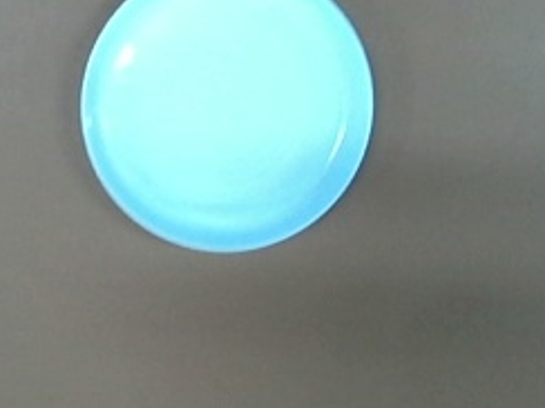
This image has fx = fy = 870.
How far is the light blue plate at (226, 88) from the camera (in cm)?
55.5
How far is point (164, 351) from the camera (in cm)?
58.5
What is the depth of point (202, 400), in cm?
58.9
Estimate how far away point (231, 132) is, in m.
0.566
